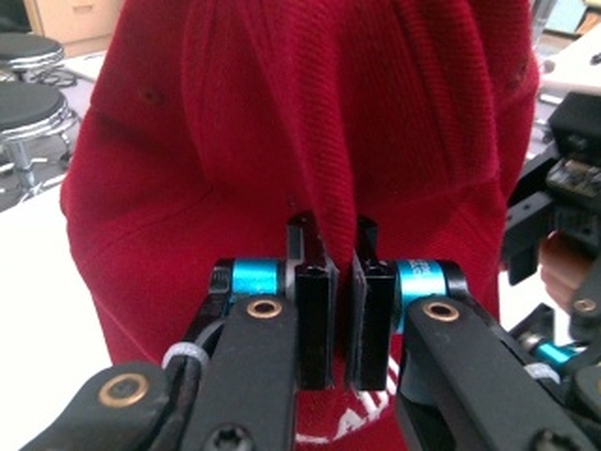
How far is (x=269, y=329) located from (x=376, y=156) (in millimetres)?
74

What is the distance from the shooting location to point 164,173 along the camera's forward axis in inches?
5.02

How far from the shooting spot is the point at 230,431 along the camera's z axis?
0.156 feet

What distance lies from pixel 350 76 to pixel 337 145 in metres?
0.04

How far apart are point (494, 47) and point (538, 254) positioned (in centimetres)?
13.7

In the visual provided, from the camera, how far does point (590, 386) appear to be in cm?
5.6

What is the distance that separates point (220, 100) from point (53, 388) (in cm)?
25.5

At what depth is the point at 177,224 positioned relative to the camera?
0.423 ft

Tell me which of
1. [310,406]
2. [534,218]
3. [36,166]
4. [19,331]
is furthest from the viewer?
[36,166]

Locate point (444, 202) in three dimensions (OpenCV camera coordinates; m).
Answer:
(0.041, -0.007, 0.117)

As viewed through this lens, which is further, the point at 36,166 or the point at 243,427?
the point at 36,166

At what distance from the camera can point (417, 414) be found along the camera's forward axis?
0.246 ft

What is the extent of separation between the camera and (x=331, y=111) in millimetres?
84

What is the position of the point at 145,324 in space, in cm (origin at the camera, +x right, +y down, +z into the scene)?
(-4.7, 3.0, 12.3)

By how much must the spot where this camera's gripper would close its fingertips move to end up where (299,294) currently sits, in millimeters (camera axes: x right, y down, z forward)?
(-7, 6, -33)

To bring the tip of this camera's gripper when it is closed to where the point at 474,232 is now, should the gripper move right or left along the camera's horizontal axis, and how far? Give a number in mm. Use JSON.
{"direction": "right", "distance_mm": 45}

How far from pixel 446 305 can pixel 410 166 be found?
5.9cm

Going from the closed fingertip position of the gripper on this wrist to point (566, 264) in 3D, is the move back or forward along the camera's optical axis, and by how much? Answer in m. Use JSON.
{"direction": "forward", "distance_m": 0.089}

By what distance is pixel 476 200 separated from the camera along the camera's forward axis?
0.12 meters

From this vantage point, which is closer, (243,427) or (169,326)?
(243,427)

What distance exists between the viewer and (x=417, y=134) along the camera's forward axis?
117 mm

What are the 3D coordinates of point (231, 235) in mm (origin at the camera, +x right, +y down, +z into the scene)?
(-22, 3, 130)

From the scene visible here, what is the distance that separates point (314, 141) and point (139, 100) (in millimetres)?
74

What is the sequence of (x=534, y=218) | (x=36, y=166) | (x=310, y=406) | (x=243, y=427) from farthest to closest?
1. (x=36, y=166)
2. (x=534, y=218)
3. (x=310, y=406)
4. (x=243, y=427)

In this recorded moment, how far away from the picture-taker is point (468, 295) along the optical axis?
0.08 metres

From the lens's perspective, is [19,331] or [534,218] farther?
[19,331]

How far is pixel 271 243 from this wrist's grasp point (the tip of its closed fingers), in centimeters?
2.3
